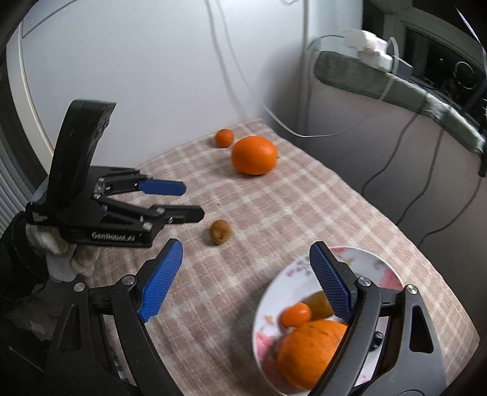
Someone mistakenly called the bigger of these two the smaller one. Which did they call smaller, the small dark wrinkled fruit at (220, 231) or the large orange at (254, 156)? Return JSON.
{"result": "the large orange"}
If the left arm grips the small dark wrinkled fruit at (220, 231) across its width and the right arm grips the large orange at (254, 156) the same way, which arm's gripper is open narrower, right arm or left arm? Return JSON.
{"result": "left arm"}
